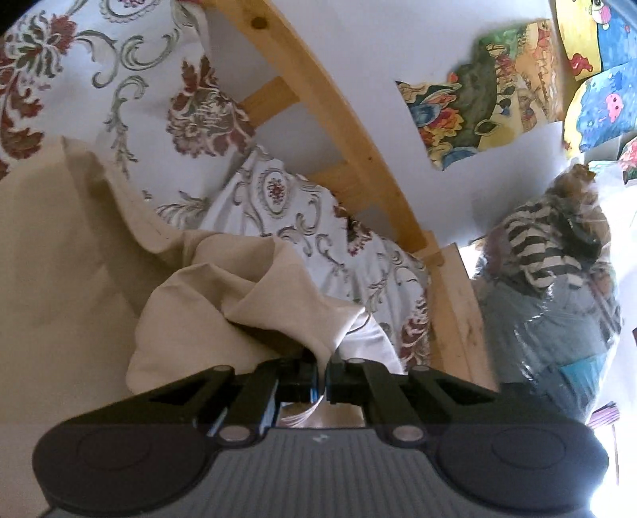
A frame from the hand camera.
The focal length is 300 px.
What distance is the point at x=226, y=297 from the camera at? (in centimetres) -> 14.3 centimetres
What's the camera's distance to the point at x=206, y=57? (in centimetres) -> 27.5 centimetres
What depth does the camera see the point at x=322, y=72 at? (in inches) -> 13.2 inches
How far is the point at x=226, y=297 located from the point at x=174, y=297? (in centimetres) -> 3.0 centimetres
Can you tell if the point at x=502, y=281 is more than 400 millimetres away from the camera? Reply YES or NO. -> YES
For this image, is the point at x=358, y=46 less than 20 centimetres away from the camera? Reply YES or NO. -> NO
